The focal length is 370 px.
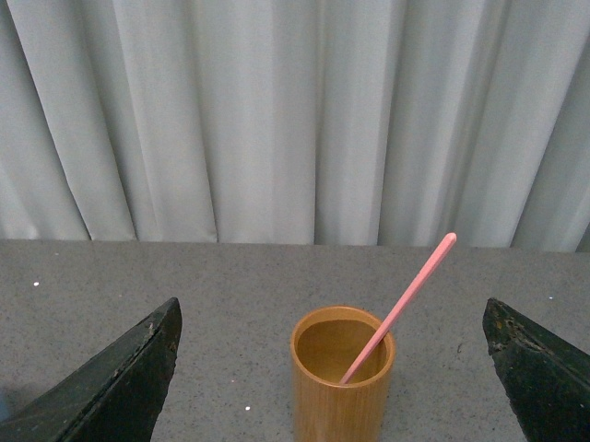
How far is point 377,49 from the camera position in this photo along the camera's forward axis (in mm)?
484

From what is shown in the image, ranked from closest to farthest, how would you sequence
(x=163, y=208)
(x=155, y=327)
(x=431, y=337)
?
(x=155, y=327) < (x=431, y=337) < (x=163, y=208)

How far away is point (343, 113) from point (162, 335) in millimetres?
511

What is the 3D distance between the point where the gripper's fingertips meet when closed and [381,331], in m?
0.20

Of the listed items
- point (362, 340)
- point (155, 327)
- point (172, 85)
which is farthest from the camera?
point (172, 85)

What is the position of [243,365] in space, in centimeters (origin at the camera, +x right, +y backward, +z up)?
(-6.0, -42.2, -16.1)

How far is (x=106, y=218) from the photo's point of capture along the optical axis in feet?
2.01

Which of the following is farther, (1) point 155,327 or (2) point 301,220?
(2) point 301,220

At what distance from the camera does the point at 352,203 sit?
2.006 ft

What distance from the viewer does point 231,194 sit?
2.023ft

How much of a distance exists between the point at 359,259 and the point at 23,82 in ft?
1.82

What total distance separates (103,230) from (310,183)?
364 millimetres

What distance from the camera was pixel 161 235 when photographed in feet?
2.08

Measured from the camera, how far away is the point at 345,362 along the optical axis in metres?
0.34

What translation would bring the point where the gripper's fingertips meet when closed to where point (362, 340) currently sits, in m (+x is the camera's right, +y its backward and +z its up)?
(0.052, -0.223, -0.079)

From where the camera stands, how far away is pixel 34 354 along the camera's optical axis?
1.434 ft

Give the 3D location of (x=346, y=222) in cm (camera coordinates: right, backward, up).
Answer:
(8.8, -63.7, 0.5)

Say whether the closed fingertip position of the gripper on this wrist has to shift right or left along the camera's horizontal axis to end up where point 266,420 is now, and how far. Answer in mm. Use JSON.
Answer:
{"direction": "left", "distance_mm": 37}

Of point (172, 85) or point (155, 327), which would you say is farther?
point (172, 85)

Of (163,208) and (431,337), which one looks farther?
(163,208)

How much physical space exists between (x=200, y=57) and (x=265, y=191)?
8.52 inches

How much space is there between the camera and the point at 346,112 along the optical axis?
1.788 ft

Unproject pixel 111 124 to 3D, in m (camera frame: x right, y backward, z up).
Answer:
(-0.283, -0.560, 0.155)

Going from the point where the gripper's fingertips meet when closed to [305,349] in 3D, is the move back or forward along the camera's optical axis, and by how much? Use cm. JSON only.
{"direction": "forward", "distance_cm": 21.7}

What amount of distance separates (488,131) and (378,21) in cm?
26.1

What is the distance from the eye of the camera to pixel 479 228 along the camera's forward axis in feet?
2.18

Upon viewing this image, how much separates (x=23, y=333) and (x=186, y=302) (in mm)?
203
